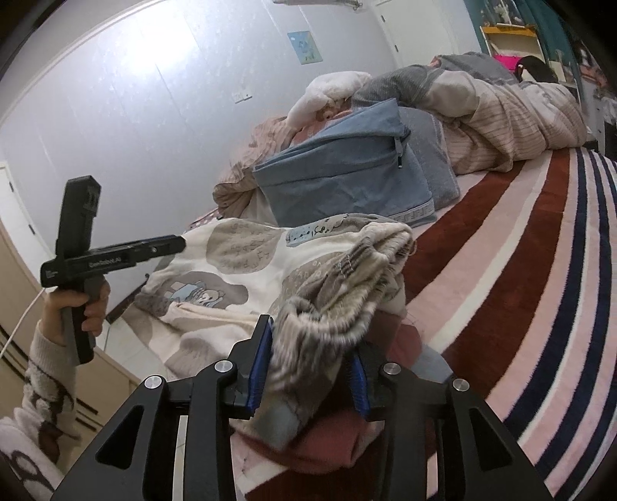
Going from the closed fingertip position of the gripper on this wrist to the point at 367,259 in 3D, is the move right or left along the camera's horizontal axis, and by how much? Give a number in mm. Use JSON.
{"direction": "right", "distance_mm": 28}

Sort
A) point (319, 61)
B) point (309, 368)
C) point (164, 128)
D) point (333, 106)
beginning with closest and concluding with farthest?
point (309, 368) → point (333, 106) → point (164, 128) → point (319, 61)

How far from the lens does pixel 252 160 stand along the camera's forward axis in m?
0.452

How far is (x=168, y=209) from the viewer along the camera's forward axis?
1.712 metres

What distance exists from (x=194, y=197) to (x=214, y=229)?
5.866ft

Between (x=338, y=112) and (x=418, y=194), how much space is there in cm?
27.9

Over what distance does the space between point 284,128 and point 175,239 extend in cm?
38.9

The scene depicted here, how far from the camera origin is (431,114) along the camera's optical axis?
39.4cm

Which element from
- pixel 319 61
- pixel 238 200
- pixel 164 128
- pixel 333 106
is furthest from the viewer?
pixel 319 61

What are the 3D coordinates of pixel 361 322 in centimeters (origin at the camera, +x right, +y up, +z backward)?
(2.4, -2.6, -9.6)

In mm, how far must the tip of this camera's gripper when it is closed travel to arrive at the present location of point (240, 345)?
46

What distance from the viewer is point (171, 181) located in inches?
64.72

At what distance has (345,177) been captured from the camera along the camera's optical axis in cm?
35.5

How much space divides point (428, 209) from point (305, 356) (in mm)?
369

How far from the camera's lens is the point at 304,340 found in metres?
0.088

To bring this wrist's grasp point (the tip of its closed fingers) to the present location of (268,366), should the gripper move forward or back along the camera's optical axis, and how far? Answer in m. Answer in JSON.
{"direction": "back", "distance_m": 0.035}

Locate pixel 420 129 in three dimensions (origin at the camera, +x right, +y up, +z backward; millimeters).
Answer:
(223, 255, -369)

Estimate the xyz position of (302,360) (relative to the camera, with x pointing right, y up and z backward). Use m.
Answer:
(-0.001, -0.040, -0.090)

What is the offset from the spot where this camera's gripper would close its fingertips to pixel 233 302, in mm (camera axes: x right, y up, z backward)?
(-60, 2, -60)

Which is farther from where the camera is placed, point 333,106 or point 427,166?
point 333,106

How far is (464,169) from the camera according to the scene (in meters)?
0.436

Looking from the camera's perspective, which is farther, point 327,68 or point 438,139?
point 327,68

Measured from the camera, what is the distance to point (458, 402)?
5.5cm

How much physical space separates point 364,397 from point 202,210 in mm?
2067

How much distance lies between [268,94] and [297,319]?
2.262 metres

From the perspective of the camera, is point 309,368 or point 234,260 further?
point 234,260

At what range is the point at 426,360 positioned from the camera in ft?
0.667
